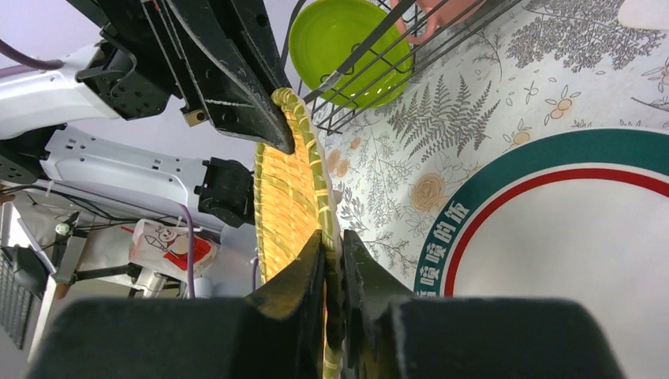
| the point at <166, 250> camera range | 784 mm. |
| the point at <279, 140> depth from viewpoint | 196 mm. |
| Euclidean distance the point at <138, 228> to the point at <598, 203> | 844 mm. |
